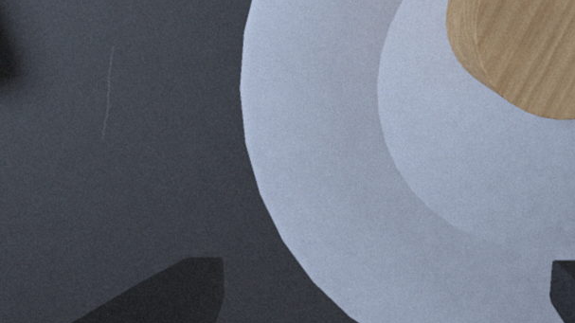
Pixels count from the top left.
### gripper-frame offset to the plate at pixel (429,145) in centimetres? Digits only. Positive means right and down and forward.
[+2.2, -0.5, +8.9]

### You're looking through the wrist camera. How would you move to aim straight at the point at (80,114) in centimetres? Digits only. Positive means right and down.
[-9.6, -1.4]

### Estimate how much forward motion is left before the fingertips draw even with the cylinder at pixel (561,18). I need it in centimetres. Digits only.
4.5

### fingers to the point at (497,295) how far
I need it in centimetres. Digits only.
10.6

### my fingertips and the point at (53,31), less than 25 centimetres apart?
yes

